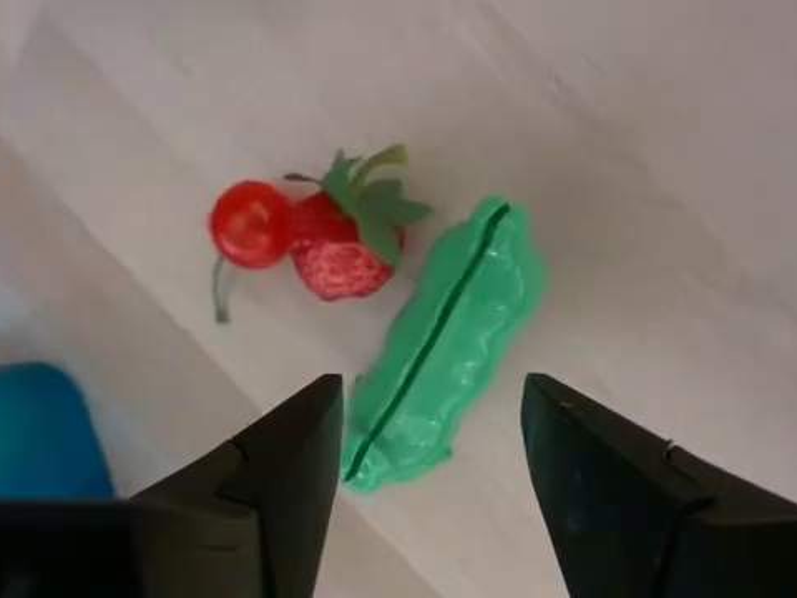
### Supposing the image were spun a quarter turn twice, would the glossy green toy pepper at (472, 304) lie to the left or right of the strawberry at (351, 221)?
left

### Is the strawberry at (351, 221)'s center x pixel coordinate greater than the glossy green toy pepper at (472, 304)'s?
no

